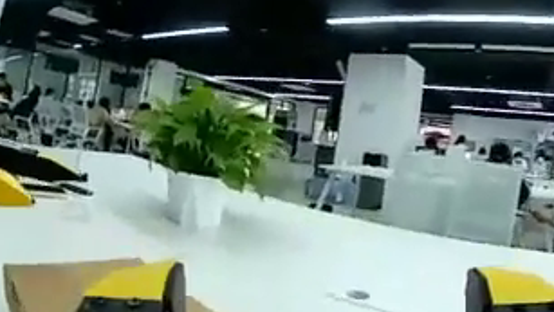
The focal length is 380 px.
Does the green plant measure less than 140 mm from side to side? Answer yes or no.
No
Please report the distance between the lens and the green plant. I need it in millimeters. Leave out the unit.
803
